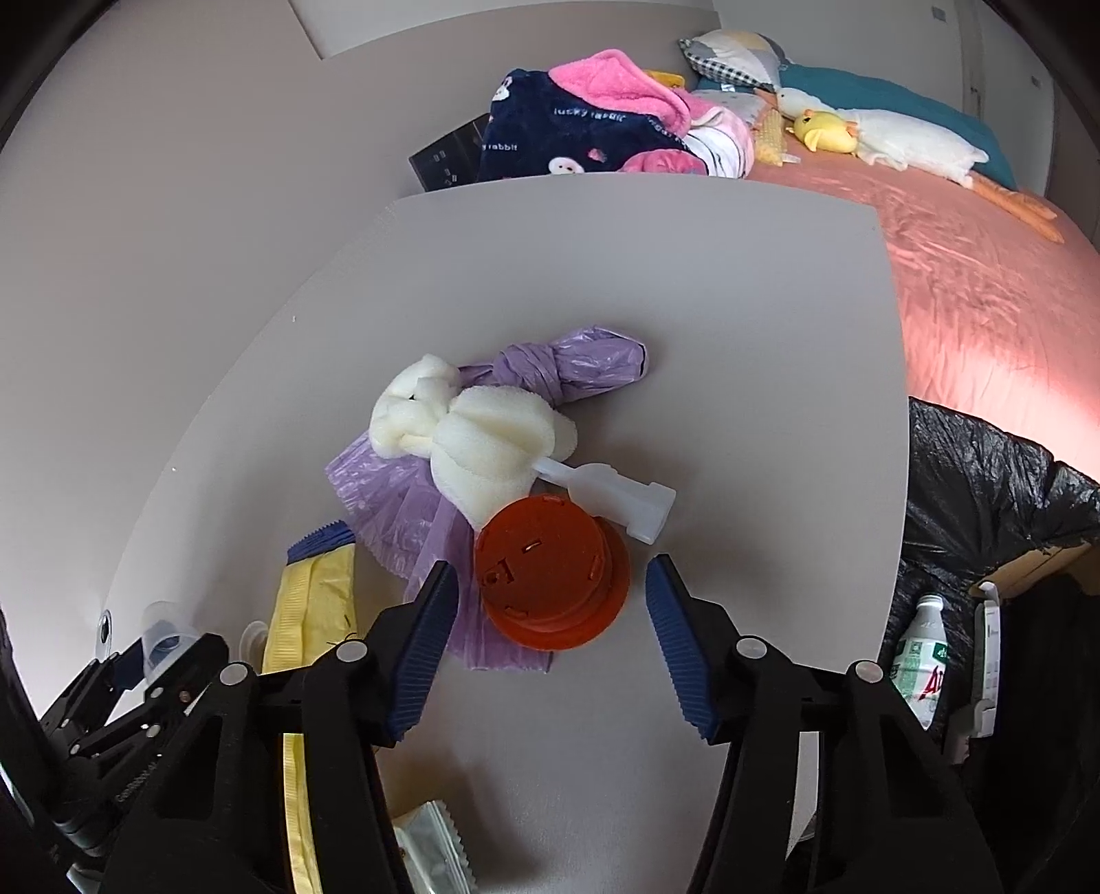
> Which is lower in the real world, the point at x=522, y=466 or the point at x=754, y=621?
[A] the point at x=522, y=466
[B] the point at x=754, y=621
B
